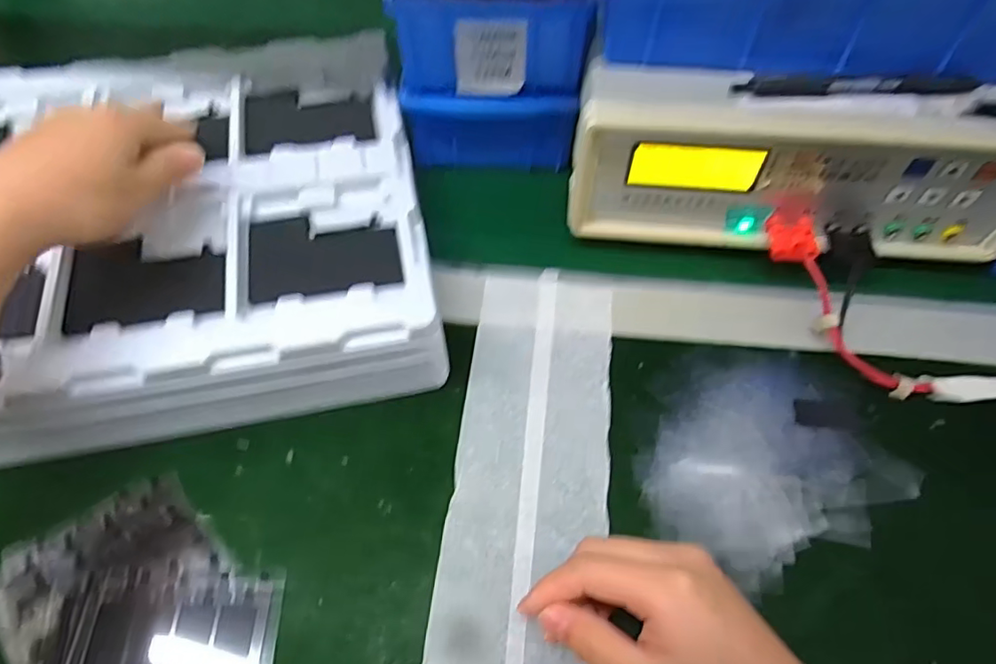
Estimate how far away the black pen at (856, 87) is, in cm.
33.5
